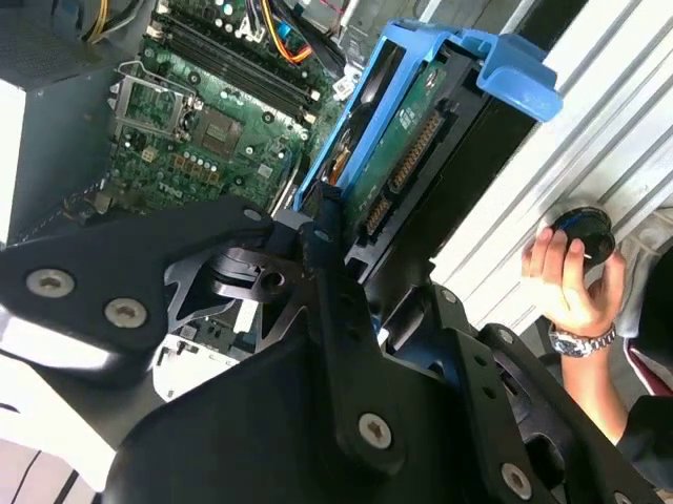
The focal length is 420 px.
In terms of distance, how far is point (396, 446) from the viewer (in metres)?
0.06

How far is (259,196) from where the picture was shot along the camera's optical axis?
0.44 meters

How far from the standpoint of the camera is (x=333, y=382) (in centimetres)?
6.8

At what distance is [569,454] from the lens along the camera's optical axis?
89mm

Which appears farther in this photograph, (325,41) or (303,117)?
(303,117)

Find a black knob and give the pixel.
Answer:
[582,230]

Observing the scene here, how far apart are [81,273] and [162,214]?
0.03 m

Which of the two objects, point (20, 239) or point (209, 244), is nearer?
point (209, 244)

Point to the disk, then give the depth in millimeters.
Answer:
(415, 126), 114 millimeters

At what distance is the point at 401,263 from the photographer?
0.13 meters

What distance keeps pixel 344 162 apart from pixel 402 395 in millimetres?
106

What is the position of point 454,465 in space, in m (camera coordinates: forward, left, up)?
(0.072, -0.021, -0.037)

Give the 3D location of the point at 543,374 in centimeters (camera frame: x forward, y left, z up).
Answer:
(10.8, -5.4, -3.2)

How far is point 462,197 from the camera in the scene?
0.377ft

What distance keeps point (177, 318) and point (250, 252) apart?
0.082 feet

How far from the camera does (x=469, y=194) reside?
114mm

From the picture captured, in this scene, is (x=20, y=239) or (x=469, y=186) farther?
(x=20, y=239)

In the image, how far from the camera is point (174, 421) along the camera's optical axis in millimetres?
58

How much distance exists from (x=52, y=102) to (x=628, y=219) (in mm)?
557
